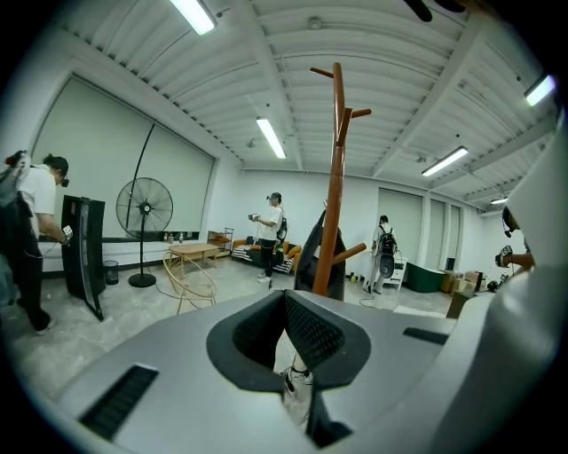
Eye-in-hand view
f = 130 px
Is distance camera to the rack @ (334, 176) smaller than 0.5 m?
Yes
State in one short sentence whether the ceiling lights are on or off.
The ceiling lights are on.
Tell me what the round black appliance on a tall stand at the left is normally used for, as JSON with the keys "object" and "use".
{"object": "pedestal fan", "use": "blowing air to cool a room"}
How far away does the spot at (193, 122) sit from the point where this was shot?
2.50 m
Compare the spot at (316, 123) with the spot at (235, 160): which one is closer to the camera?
The spot at (316, 123)
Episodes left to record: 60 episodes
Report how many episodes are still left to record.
60 episodes
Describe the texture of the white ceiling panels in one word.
Ribbed
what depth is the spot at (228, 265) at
3.65 m
